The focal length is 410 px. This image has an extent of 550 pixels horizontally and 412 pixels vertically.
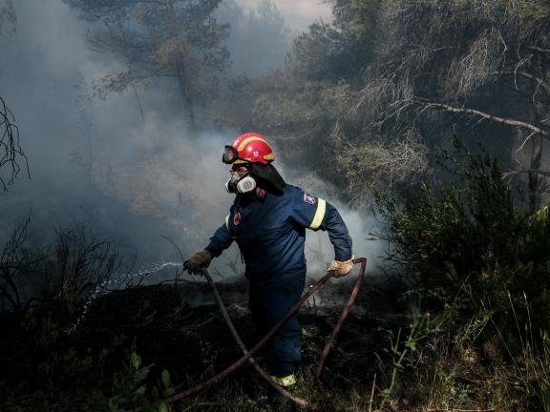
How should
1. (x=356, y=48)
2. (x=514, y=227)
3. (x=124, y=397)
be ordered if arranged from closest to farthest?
(x=124, y=397) → (x=514, y=227) → (x=356, y=48)

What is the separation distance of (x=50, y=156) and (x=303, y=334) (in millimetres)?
39466

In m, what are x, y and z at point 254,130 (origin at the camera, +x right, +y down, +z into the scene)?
(-1.16, -4.24, 22.96)

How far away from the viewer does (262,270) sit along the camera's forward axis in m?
3.37

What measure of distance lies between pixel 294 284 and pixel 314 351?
116 cm

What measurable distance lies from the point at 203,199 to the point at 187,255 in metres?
5.23

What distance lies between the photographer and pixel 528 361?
2625mm

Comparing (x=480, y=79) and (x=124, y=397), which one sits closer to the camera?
(x=124, y=397)

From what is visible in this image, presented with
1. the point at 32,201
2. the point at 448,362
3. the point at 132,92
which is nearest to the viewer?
the point at 448,362

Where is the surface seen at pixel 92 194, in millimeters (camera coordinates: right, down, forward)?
(-12103, -792, 26982)

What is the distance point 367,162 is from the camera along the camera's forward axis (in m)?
12.8

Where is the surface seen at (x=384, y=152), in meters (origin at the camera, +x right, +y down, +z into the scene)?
(3.41, -1.69, 12.96)

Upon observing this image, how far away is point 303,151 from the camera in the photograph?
66.2 ft

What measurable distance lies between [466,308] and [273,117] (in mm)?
18342

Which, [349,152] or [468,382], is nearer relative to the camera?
[468,382]

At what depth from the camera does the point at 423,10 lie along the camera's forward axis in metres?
12.8

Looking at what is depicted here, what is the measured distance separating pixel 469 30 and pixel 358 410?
12.6 m

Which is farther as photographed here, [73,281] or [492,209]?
[73,281]

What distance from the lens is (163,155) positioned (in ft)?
102

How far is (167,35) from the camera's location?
2449 centimetres

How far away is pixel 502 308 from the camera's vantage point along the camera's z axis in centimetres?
279

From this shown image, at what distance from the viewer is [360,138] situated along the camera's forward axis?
15.0 m

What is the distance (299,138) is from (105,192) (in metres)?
15.1
